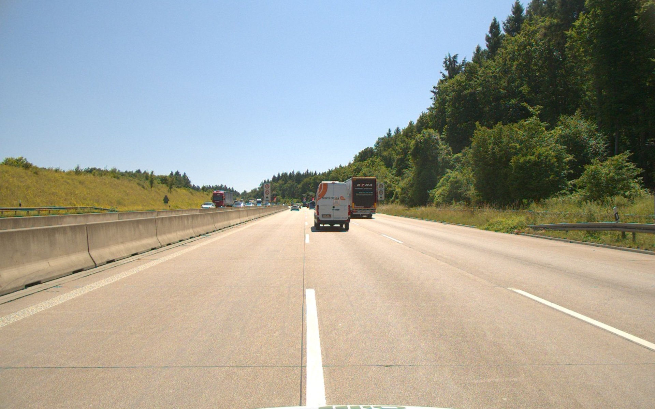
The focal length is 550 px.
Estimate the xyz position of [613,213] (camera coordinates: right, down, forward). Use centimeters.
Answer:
(1305, 56, 2559)

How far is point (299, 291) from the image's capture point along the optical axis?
955 centimetres

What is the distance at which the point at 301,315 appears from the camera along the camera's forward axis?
7427 millimetres

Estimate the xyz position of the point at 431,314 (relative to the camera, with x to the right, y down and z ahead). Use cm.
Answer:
(135, 148, 754)

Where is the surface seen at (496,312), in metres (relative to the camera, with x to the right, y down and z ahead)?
(2.32, 1.50, 7.79)

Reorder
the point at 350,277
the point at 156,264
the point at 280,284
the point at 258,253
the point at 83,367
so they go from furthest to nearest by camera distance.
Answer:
the point at 258,253 > the point at 156,264 > the point at 350,277 > the point at 280,284 > the point at 83,367

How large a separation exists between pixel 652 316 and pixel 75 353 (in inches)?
286

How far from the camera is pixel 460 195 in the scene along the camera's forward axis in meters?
56.1

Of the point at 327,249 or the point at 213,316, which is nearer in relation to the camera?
the point at 213,316

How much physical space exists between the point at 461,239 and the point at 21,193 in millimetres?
53585

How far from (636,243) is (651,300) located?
454 inches

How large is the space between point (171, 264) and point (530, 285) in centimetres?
839

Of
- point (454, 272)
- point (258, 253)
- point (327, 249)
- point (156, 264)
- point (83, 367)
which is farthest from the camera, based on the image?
point (327, 249)

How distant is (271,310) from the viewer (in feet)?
25.5

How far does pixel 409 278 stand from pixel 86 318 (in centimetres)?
619

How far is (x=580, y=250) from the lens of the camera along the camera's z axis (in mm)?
18139

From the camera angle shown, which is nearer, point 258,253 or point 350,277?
point 350,277

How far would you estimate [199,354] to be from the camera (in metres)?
5.53

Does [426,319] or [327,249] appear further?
[327,249]

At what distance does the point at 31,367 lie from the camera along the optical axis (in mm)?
5149

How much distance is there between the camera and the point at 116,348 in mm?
5764

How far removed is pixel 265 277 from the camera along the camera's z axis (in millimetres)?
11263

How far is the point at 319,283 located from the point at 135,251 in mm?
7968
